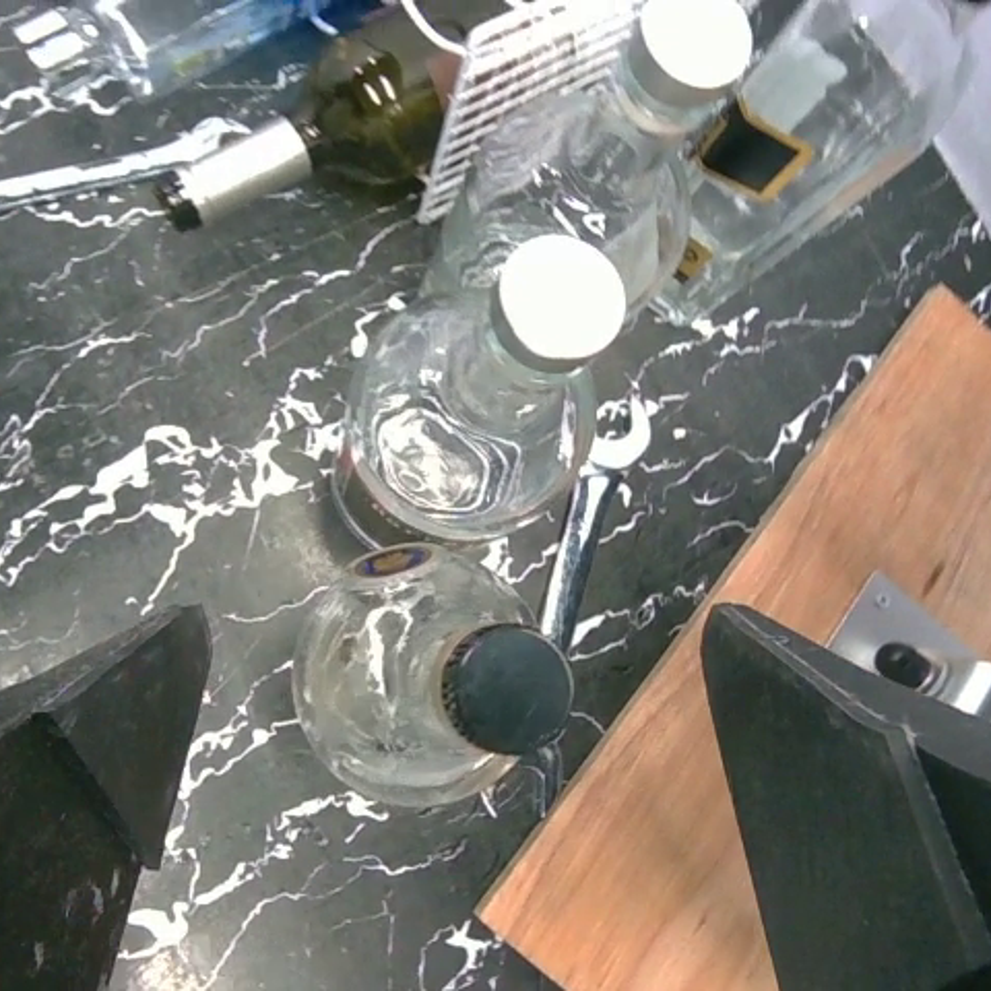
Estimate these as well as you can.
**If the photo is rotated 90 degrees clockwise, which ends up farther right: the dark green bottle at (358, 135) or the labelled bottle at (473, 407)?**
The dark green bottle

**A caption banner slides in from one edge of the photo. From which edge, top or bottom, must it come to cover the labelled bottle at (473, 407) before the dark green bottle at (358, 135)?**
Bottom

